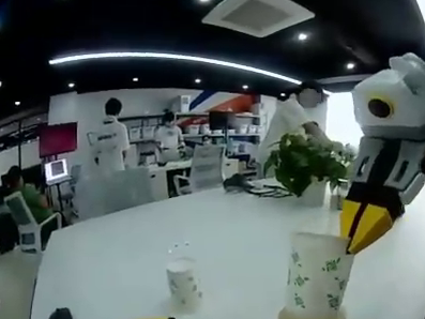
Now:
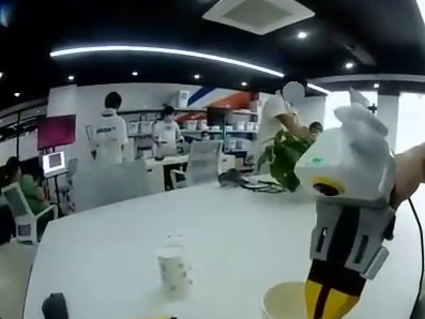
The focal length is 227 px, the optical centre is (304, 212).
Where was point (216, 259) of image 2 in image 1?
[224, 269]
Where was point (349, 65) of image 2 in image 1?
[350, 66]
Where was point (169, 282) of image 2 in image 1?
[179, 295]
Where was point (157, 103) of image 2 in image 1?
[159, 108]
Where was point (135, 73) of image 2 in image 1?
[135, 79]
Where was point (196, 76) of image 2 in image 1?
[197, 80]
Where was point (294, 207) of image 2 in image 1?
[301, 211]
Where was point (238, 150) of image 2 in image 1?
[241, 153]
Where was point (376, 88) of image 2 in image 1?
hidden
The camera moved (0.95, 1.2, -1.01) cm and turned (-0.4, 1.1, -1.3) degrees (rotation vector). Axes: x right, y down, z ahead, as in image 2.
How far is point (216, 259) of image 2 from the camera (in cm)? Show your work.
Same point in image 1: (224, 269)
Lens distortion: too large to triangulate
Depth by eye: about 49.1 cm
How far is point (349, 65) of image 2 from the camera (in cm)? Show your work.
Same point in image 1: (350, 66)
Lens distortion: too large to triangulate
Depth by eye: about 451.0 cm
